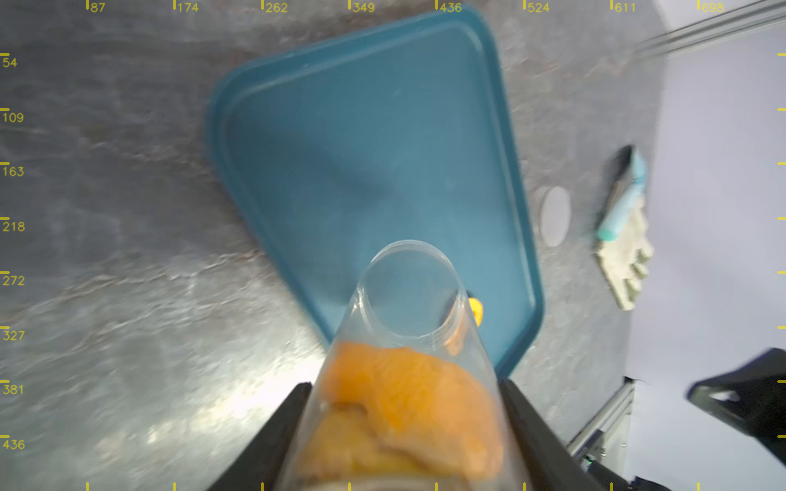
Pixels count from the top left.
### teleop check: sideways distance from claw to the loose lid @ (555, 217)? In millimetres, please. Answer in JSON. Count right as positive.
{"right_mm": 184}

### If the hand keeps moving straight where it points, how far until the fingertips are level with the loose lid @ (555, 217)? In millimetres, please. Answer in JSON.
{"value_mm": 233}

